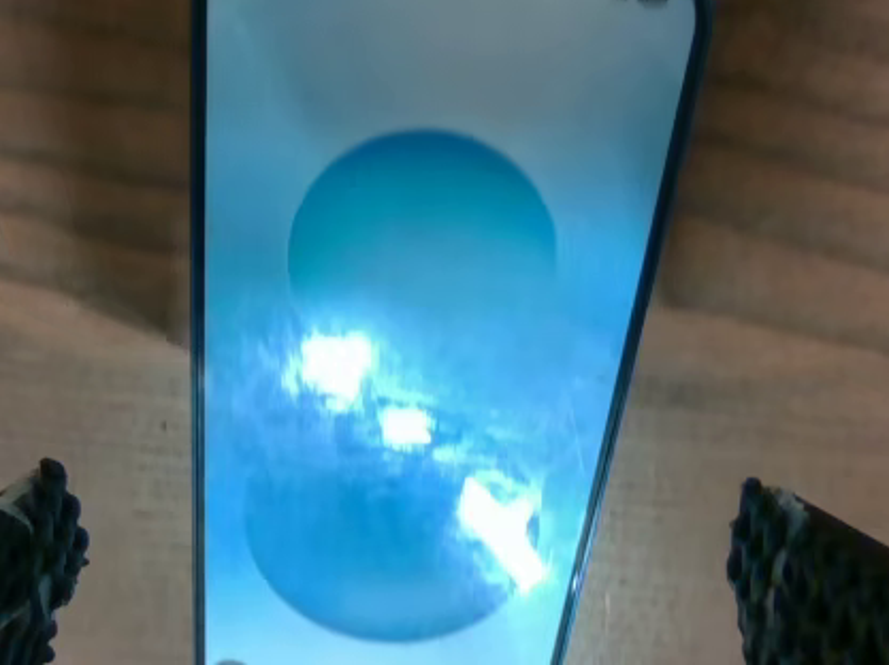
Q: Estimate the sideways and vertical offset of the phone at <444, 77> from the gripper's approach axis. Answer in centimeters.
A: Shift 1 cm to the right and 5 cm up.
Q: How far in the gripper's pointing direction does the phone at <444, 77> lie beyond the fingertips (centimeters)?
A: Close to 3 cm.
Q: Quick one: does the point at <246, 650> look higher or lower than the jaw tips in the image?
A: The point at <246, 650> is lower in the image.
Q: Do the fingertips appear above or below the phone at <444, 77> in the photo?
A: In the photo, the fingertips are below the phone at <444, 77>.
